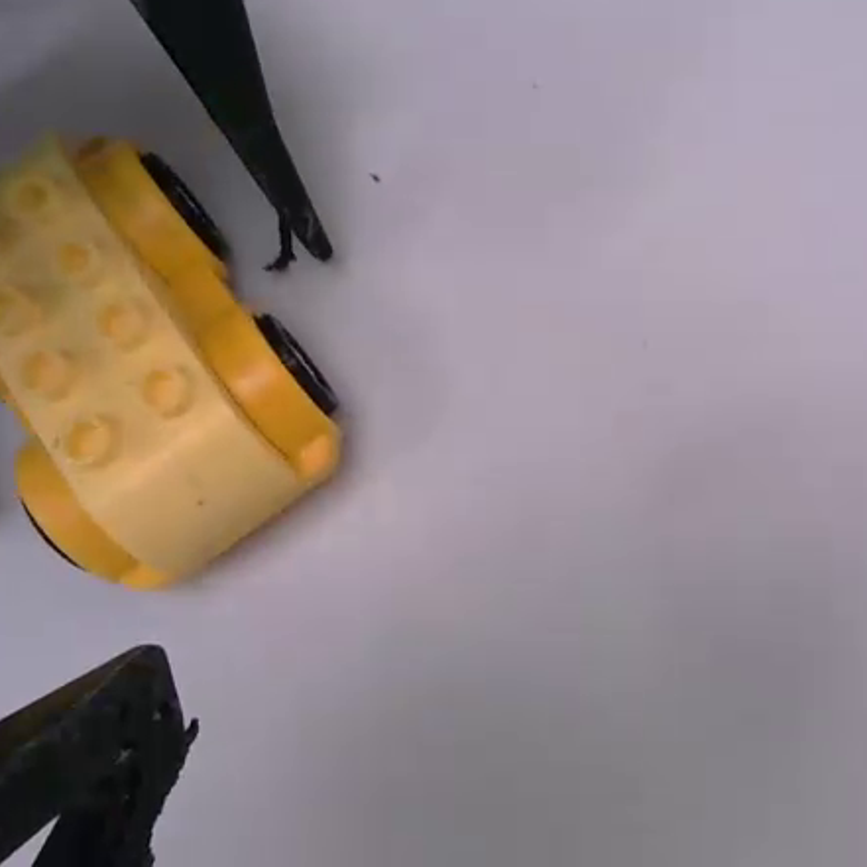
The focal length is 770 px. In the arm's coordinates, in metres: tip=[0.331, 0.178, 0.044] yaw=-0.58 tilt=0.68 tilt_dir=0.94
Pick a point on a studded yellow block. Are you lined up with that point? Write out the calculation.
Studded yellow block: pixel (73, 297)
Where the gripper would land if lowered vertically: (542, 640)
Error right in the picture ≈ -0.090 m
Error up in the picture ≈ 0.066 m
Picture right, in the arm's axes = (cos(yaw), sin(yaw)) = (cos(-0.58), sin(-0.58)) = (0.836, -0.548)
Picture up, in the arm's axes = (-sin(yaw), cos(yaw)) = (0.548, 0.836)
Move = error right × picture right + error up × picture up = -0.090 × (0.836, -0.548) + 0.066 × (0.548, 0.836) = (-0.039, 0.104) m
Goal = tip + move = (0.331, 0.178) + (-0.039, 0.104) = (0.292, 0.282) m
Distance to move = √((-0.039)² + 0.104²) = 0.111 m
Lined up (within 0.02 m)? 0.111 ≥ 0.02, so no
